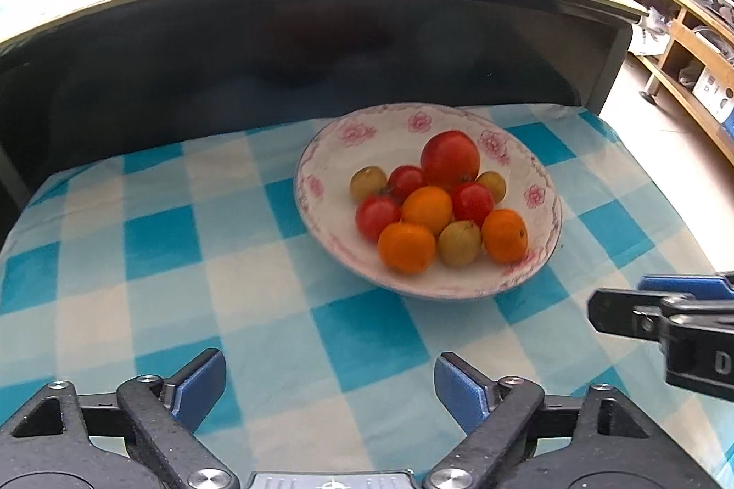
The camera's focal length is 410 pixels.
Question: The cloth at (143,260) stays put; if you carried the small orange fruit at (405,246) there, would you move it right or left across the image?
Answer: left

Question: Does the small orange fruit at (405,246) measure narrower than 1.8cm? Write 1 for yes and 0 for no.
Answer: 0

